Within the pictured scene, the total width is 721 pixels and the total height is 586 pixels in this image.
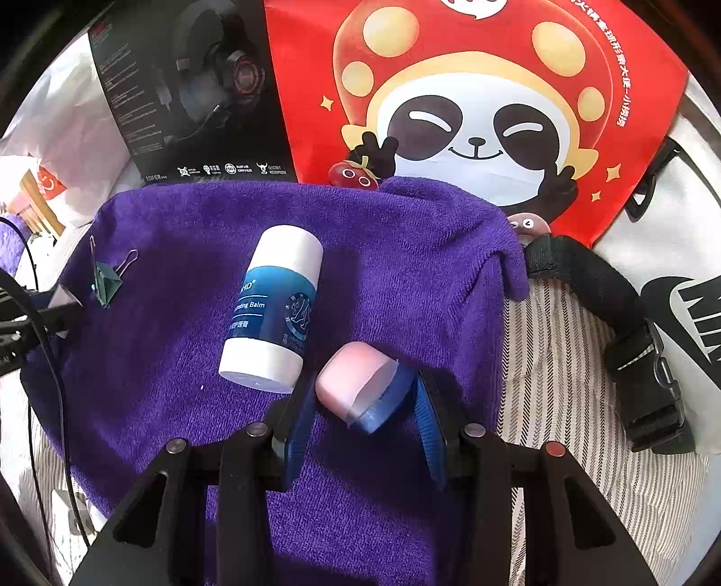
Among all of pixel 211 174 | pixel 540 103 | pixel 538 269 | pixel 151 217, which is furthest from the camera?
pixel 211 174

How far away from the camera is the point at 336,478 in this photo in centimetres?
10.4

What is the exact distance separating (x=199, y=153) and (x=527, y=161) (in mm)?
250

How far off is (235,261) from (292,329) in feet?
0.277

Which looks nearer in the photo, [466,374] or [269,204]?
[466,374]

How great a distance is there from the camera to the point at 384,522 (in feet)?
0.307

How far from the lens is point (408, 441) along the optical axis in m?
0.111

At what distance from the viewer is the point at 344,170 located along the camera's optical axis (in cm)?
15.6

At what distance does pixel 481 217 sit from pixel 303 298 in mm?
95

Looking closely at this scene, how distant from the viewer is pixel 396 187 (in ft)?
0.474

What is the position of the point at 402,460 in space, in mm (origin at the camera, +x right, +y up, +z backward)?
(16, -68, -108)

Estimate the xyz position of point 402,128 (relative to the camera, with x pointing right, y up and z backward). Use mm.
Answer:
(19, 94, -123)

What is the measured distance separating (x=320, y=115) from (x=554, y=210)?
0.505ft

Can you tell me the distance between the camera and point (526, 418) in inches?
4.68

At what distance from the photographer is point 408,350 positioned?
5.23 inches

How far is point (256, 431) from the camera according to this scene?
0.233ft

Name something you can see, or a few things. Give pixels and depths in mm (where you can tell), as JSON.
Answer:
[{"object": "clip", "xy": [105, 282]}, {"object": "pink-and-blue case", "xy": [361, 390], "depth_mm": 105}]

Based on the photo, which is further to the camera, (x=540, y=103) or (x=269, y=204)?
(x=269, y=204)
